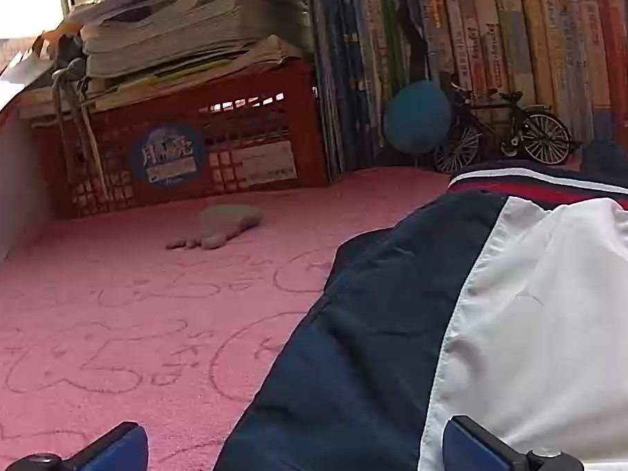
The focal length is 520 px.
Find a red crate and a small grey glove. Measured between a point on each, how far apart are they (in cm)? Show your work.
Red crate: pixel (189, 141), depth ≈ 56.7 cm
Small grey glove: pixel (220, 225), depth ≈ 43.5 cm
Offset in the image plane ≈ 13.3 cm
Depth offset = 56.7 - 43.5 = 13.2 cm
Distance = sqrt(offset in the image plane^2 + depth offset^2) = sqrt(13.3^2 + 13.2^2) = 18.7 cm
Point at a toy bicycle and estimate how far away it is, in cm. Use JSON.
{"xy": [509, 131], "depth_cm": 51.1}
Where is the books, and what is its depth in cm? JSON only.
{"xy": [509, 16], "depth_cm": 48.8}
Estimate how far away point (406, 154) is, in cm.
52.4
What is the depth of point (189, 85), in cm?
46.3
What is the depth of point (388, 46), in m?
0.497
